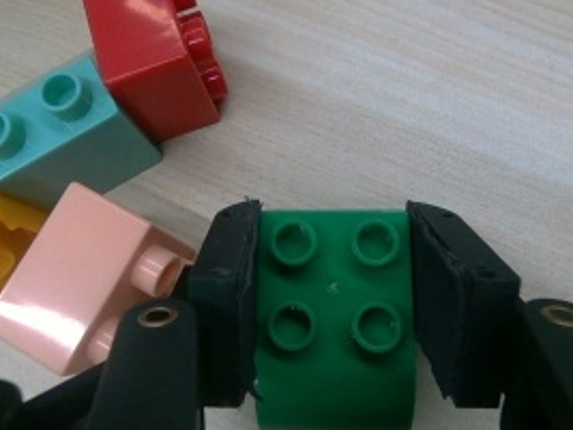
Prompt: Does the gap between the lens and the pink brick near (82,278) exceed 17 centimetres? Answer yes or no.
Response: No

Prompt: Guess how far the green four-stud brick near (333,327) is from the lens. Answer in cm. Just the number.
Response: 8.6

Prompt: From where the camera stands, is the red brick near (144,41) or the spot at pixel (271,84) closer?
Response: red brick near (144,41)

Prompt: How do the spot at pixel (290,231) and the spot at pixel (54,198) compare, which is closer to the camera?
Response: spot at pixel (290,231)

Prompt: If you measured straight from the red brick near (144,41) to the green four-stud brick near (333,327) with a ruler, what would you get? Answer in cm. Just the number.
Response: 7.1

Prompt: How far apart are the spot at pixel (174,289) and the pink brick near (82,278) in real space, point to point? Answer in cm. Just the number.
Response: 1.9

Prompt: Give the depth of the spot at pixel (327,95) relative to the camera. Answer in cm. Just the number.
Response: 12.7

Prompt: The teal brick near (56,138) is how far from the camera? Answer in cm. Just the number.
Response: 9.8

